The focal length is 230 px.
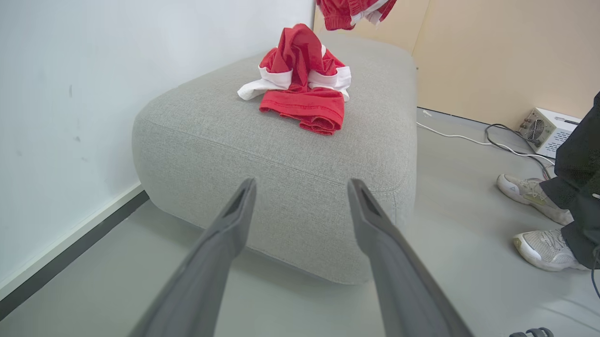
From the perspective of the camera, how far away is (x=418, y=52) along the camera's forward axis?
126.1 cm

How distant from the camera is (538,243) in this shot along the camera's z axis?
632 millimetres

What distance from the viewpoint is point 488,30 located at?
1.088 m

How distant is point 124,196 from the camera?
1.971 feet

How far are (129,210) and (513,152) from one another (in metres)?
1.670

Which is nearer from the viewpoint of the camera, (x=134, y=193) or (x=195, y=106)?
(x=195, y=106)

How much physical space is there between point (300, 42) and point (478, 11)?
1.228 metres

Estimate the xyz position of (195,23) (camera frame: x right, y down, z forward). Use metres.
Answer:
(-0.293, -0.409, 0.651)

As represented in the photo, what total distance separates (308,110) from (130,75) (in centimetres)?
45.5

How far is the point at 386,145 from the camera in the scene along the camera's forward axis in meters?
0.402

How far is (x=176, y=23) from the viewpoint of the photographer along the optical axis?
1.970ft

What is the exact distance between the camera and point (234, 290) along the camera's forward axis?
51.6cm

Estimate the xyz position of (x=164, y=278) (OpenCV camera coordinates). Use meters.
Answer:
(-0.315, 0.256, 0.516)

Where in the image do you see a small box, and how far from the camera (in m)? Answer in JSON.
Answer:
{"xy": [549, 132], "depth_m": 1.020}

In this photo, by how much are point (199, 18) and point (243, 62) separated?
0.637 feet

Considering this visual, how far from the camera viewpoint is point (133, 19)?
0.500m

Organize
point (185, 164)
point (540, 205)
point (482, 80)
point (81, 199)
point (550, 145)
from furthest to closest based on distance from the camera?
point (482, 80) → point (550, 145) → point (540, 205) → point (81, 199) → point (185, 164)

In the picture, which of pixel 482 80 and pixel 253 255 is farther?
pixel 482 80
